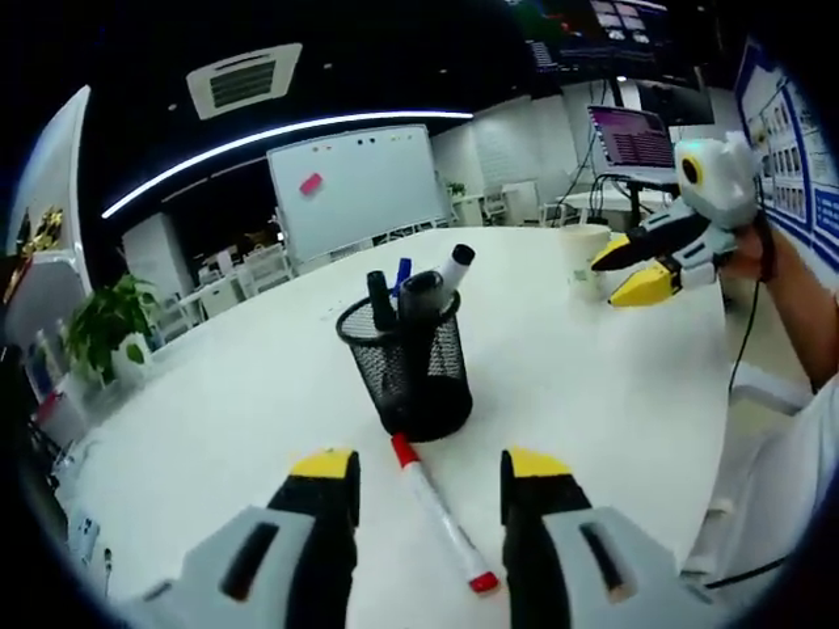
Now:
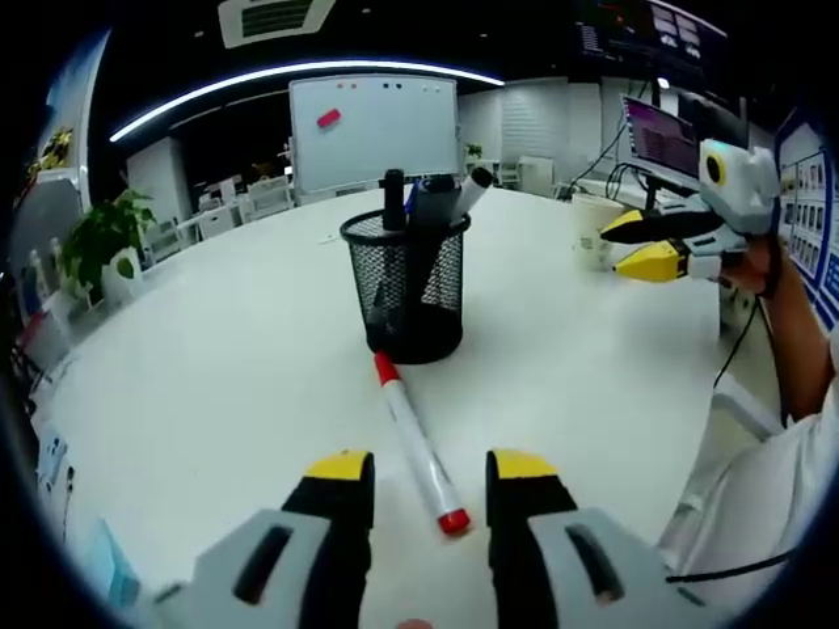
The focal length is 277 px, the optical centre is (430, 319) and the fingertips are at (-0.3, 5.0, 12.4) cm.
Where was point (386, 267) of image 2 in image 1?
[386, 362]
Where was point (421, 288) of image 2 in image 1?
[424, 366]
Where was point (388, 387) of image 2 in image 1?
[409, 469]
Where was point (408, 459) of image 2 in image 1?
[436, 533]
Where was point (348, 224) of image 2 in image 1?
[343, 319]
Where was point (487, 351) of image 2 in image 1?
[499, 412]
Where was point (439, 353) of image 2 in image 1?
[453, 425]
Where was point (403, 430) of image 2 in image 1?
[427, 508]
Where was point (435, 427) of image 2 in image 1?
[458, 501]
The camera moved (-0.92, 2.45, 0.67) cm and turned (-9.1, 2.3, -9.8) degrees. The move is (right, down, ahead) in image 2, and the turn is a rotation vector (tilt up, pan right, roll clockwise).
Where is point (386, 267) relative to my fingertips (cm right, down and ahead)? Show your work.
In image 1: (386, 362)
Lens distortion: small
With the camera's turn undone = (386, 362) rotated by (9.1, -2.3, 9.8) degrees = (372, 309)
Parallax in y = 309 - 267 = 42 px
Pixels from centre = 309 - 319 = -10 px
Depth = (focal length × move down - pixels from centre × move ahead) / parallax = (277 × 2.45 - (-10) × 0.67) / 42 = (678.65 - (-6.7)) / 42 = 685.35 / 42 = 16.3 cm
Right of the camera = (x - centre x) × depth / focal length = (386 - 430) × 16.3 / 277 = -2.6 cm
Down from the camera = (y - centre y) × depth / focal length = (267 - 319) × 16.3 / 277 = -3.1 cm
Offset = (right, down, depth) - fingertips = (-2.6, -3.1, 16.3) - (-0.3, 5.0, 12.4) = (-2.3, -8.1, 3.9) cm
Between the fingers? no
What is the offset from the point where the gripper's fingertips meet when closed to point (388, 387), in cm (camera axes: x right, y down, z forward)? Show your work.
In image 1: (409, 469)
Lens distortion: too large to triangulate
Estimated depth ≈ 16.9 cm
Right of the camera ≈ -2.6 cm
Down from the camera ≈ 4.3 cm
Offset = (right, down, depth) - fingertips = (-2.6, 4.3, 16.9) - (-0.3, 5.0, 12.4) = (-2.3, -0.7, 4.5) cm
Between the fingers? no
